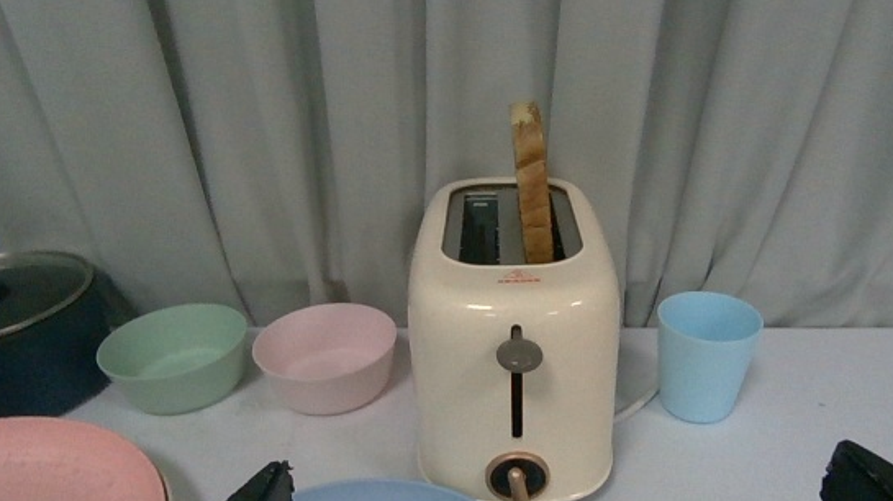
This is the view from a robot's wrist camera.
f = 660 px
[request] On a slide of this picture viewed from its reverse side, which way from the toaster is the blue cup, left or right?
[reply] left
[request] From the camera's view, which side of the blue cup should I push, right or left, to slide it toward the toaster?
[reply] right
